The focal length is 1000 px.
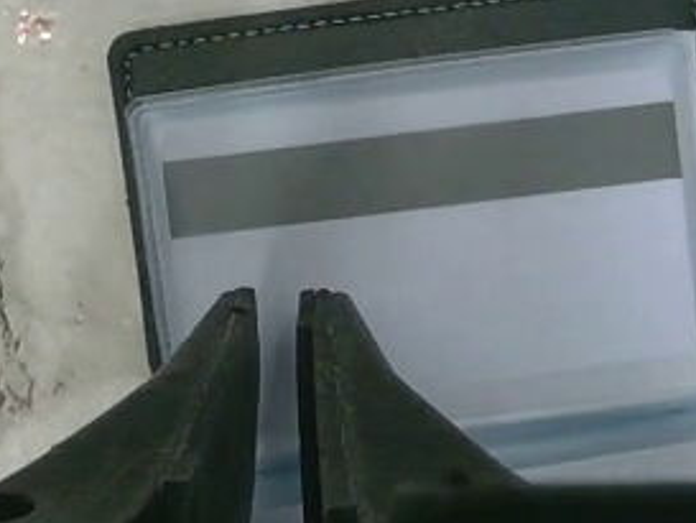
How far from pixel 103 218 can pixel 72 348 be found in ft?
0.076

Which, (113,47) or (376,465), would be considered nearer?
(376,465)

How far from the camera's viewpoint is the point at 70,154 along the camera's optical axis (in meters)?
0.172

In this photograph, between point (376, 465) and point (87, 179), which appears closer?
point (376, 465)

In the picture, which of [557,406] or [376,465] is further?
[557,406]

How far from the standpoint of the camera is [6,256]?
17.3 cm

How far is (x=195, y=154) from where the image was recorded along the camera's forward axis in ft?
0.555

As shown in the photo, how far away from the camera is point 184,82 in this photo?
0.552 feet

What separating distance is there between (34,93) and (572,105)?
0.308 feet

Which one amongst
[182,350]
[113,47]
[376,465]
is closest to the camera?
[376,465]

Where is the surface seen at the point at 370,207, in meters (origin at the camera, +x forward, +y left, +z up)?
(0.172, -0.004, 0.009)

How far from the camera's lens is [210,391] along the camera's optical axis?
0.349ft

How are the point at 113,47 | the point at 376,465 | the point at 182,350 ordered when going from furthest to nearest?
1. the point at 113,47
2. the point at 182,350
3. the point at 376,465

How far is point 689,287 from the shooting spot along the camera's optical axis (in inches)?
6.98

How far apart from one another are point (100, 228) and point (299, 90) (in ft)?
0.138

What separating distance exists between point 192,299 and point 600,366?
72 mm

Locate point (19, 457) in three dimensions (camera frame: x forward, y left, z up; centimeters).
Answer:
(17.6, 5.7, -3.4)

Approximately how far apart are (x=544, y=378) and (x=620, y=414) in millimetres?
15

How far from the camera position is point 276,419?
6.71 inches

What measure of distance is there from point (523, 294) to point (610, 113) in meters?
0.035

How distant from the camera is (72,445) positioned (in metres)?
0.092

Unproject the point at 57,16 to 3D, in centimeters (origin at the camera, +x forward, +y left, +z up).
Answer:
(17.0, 5.1, 4.3)

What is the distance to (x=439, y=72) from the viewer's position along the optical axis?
173mm
